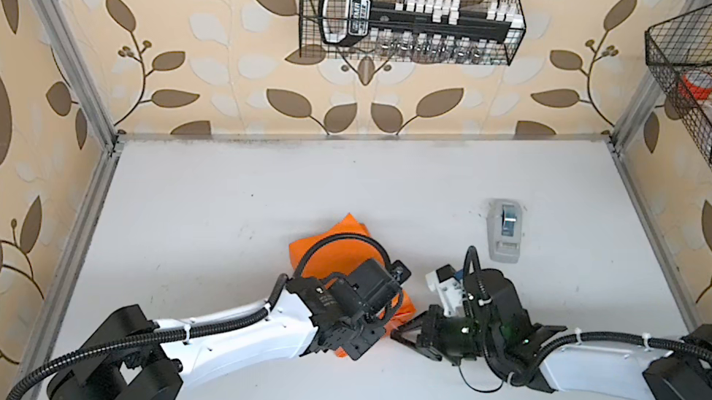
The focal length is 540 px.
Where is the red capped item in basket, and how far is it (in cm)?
(697, 81), 88.6 cm
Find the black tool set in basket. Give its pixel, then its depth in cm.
(347, 15), 86.1 cm
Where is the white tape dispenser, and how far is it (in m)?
(504, 216), 1.023 m
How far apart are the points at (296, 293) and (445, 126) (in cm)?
74.3
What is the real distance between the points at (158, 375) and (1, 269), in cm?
60.6
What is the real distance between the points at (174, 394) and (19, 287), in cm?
65.5
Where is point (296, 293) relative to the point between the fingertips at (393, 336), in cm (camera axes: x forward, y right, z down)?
-26.7, -14.1, -12.0
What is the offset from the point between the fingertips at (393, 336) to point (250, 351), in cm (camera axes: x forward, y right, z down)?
-35.0, -18.1, -7.9
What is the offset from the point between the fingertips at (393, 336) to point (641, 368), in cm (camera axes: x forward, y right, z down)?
-37.0, 19.3, -6.8
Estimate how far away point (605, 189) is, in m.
1.145
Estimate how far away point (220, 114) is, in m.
1.212
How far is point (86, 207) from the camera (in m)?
1.168
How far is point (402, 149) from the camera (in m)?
1.231
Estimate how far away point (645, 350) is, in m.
0.531
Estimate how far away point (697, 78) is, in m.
0.882
